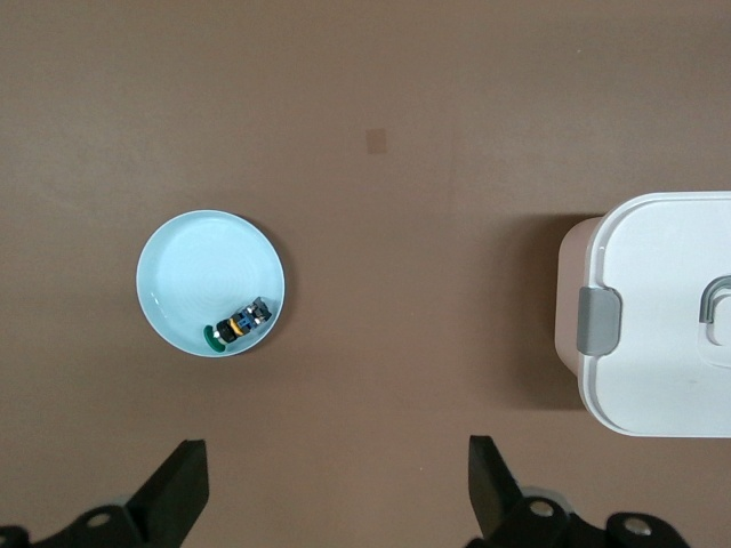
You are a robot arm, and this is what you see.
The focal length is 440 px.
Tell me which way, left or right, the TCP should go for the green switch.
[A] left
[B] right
A
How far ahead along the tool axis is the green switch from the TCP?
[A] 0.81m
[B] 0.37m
B
